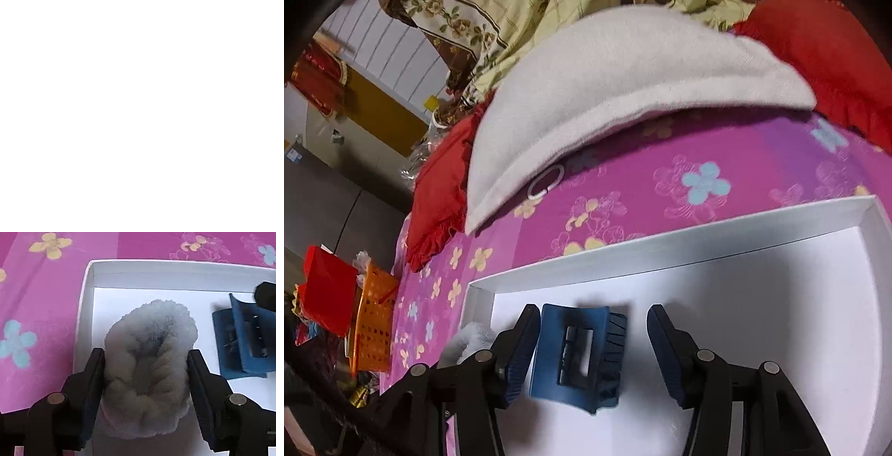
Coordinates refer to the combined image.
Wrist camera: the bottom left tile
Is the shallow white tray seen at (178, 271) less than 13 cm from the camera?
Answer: no
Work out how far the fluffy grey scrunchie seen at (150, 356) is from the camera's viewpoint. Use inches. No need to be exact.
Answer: 5
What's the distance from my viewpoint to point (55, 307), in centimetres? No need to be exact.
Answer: 18
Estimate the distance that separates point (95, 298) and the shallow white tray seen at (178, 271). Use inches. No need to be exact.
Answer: 3
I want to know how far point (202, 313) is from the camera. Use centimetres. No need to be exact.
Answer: 20
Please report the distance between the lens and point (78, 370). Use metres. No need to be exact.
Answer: 0.14
